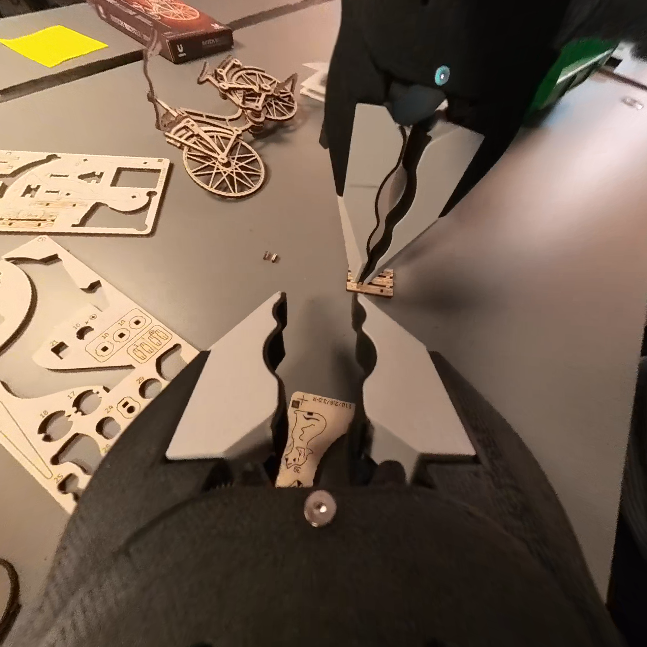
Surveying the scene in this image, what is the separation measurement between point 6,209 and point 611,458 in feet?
1.456

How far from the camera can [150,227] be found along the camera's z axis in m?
0.207

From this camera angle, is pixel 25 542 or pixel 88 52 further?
pixel 88 52

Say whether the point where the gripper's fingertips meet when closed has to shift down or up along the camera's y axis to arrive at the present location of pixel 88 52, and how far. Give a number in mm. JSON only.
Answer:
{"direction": "up", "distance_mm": 303}

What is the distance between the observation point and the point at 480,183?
0.284 metres

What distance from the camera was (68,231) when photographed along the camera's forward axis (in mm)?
197

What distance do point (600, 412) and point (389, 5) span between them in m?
0.250

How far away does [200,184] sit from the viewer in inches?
8.73

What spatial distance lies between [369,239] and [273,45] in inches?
16.15

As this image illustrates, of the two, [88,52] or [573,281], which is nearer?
[573,281]

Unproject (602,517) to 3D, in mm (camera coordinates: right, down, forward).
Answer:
(156, 108, 152)

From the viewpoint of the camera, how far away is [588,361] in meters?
0.198

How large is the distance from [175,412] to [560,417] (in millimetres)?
223

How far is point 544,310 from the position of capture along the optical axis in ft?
0.706

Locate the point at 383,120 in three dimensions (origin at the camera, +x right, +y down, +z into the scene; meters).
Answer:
(0.027, -0.092, 0.123)

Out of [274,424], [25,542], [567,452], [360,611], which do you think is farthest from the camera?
[567,452]

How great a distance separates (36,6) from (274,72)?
7.983ft

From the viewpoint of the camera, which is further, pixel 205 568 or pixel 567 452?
pixel 567 452

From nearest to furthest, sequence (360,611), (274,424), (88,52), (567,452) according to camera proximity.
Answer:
1. (360,611)
2. (274,424)
3. (567,452)
4. (88,52)

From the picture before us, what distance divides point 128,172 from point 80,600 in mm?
291

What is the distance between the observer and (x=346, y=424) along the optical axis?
0.158 metres

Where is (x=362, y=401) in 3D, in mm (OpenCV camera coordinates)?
(11, 22, 76)

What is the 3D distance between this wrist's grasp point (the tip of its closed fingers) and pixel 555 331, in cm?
18.6

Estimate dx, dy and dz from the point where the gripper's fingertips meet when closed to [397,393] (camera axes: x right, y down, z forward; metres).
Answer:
(0.021, 0.035, -0.074)

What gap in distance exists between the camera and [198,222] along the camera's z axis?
0.716 ft

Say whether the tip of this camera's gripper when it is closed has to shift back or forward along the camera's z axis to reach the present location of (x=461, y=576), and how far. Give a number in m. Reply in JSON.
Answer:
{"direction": "back", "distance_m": 0.110}

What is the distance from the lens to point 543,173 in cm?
30.3
